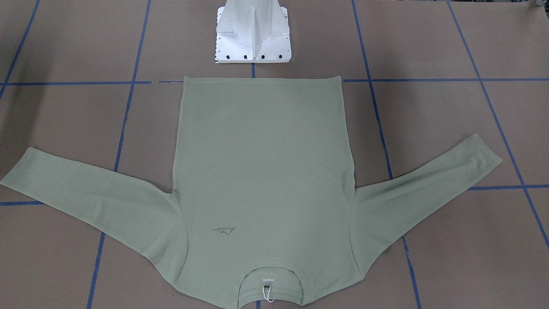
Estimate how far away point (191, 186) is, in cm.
83.5
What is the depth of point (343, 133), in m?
0.926
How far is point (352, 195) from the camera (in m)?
0.833
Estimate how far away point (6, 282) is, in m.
0.718
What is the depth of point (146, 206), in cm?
80.6
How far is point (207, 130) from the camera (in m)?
0.913
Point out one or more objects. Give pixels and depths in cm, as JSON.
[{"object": "green long-sleeve shirt", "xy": [266, 208], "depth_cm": 80.4}]
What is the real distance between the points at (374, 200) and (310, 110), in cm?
34.2
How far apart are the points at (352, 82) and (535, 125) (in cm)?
61.6
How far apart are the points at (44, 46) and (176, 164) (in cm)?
67.0
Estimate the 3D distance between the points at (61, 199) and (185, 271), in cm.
40.1
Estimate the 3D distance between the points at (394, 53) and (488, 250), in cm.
70.2
